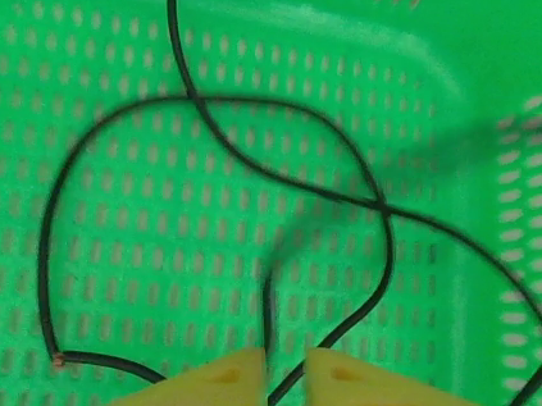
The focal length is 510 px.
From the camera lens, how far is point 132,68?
6.82 inches

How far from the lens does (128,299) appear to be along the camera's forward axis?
16.0 cm

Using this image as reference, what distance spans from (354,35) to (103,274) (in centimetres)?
12.8

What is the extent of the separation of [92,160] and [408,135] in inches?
4.54

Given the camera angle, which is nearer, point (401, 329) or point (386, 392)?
point (386, 392)

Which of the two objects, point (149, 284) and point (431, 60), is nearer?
point (149, 284)

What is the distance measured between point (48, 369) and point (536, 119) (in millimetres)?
179

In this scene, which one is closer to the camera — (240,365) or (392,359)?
(240,365)

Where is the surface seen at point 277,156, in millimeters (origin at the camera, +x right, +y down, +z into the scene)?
(2, -17, 180)

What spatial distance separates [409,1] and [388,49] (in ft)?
0.063

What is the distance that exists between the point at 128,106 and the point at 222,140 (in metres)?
0.033

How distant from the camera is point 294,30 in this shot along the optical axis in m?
0.190

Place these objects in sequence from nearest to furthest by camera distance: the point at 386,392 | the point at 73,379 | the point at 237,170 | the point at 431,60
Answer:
1. the point at 386,392
2. the point at 73,379
3. the point at 237,170
4. the point at 431,60

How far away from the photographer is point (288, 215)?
17.7 centimetres

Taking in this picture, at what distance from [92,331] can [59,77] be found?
0.083 m

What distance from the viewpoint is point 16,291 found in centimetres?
15.3

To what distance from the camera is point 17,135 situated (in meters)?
0.160

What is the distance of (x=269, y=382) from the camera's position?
166mm

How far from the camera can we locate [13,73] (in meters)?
0.163

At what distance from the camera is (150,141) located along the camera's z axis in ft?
0.560

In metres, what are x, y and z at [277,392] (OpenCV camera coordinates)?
(0.002, 0.059, 0.159)

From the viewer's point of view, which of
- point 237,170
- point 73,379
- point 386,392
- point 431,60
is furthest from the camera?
point 431,60

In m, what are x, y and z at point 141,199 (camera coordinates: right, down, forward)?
(-0.043, -0.001, 0.167)
